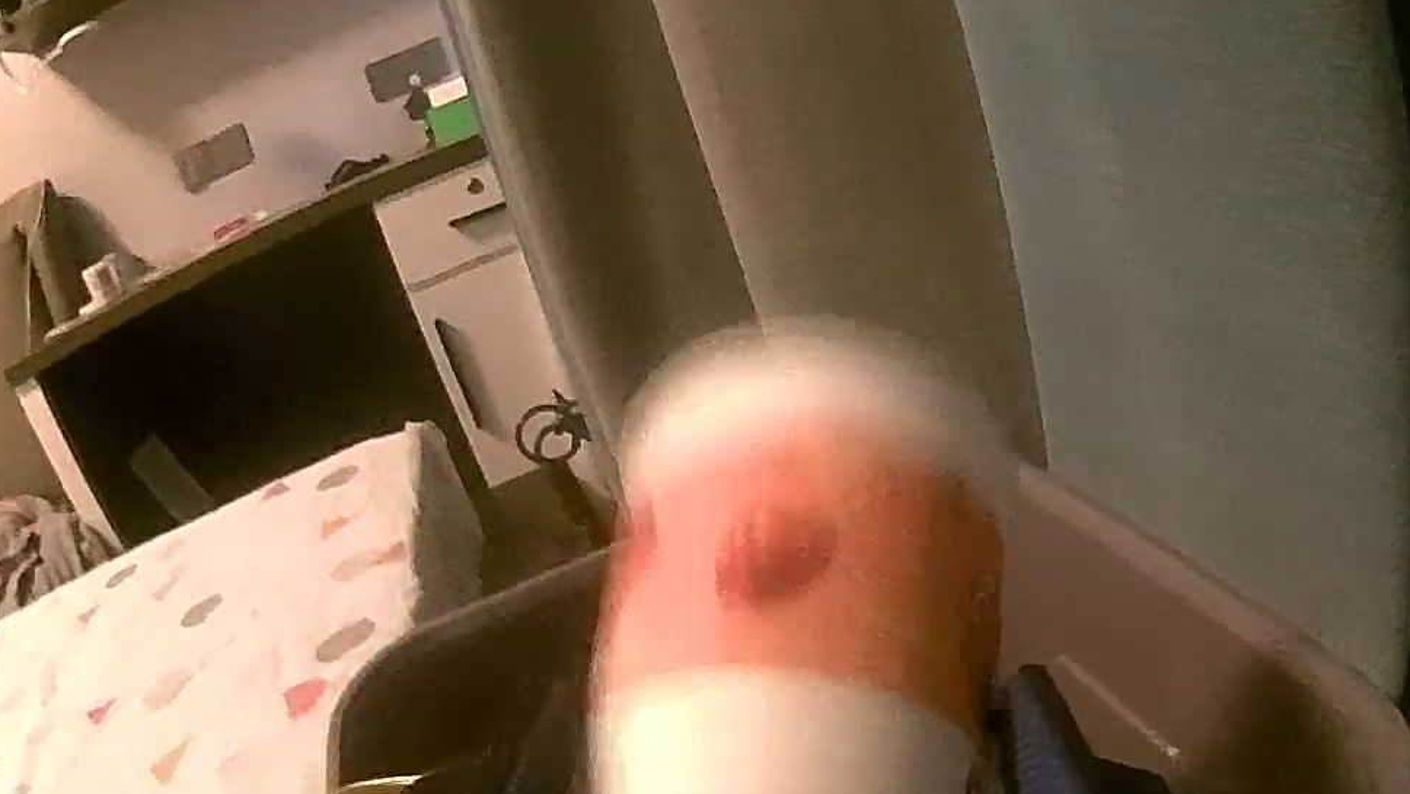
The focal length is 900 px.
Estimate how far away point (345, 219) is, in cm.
127.3
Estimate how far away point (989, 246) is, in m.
0.262
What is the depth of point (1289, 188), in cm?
13.3
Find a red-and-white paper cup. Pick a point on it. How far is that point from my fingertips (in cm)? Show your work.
Where the fingertips would meet: pixel (787, 722), depth ≈ 12.9 cm
Red-and-white paper cup: pixel (797, 635), depth ≈ 10.2 cm
Ahead = object depth - fingertip depth = 10.2 - 12.9 = -2.7 cm
Right of the fingertips ≈ 0.1 cm
Down from the fingertips ≈ -1.8 cm
Straight-line distance = √(ahead² + right² + down²) = √((-2.7)² + 0.1² + (-1.8)²) = 3.2 cm
